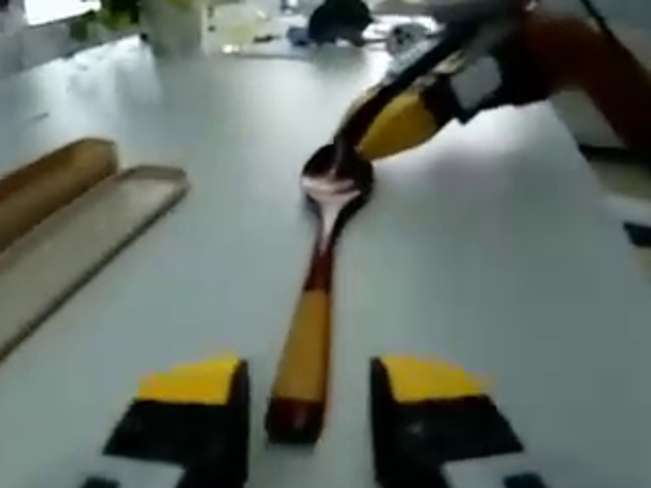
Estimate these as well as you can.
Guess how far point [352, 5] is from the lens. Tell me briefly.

Roughly 67.0 cm.

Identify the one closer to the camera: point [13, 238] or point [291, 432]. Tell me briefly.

Looks like point [291, 432].

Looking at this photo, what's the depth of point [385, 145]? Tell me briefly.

Estimated at 23.0 cm.

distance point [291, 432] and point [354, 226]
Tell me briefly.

I'd say 11.4 cm.

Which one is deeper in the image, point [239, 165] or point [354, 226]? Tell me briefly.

point [239, 165]

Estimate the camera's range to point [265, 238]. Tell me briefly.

The depth is 19.5 cm.

